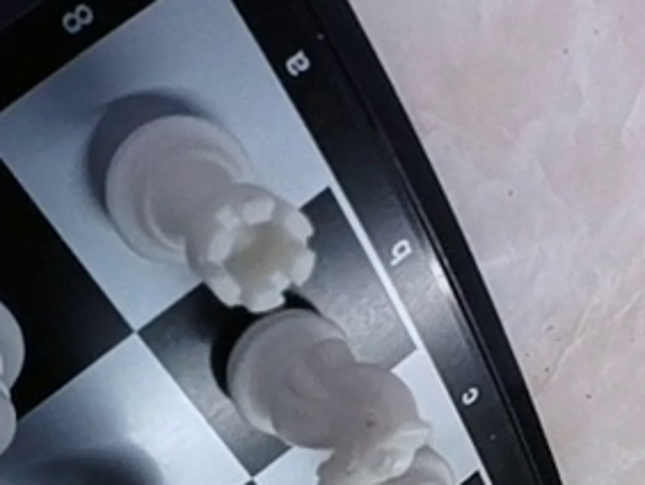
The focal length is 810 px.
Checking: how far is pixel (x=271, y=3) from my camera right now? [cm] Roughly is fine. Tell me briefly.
Roughly 10 cm from the viewpoint.
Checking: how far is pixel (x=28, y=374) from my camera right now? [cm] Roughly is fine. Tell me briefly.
Roughly 9 cm from the viewpoint.
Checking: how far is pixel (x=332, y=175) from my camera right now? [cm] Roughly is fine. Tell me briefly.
Roughly 11 cm from the viewpoint.
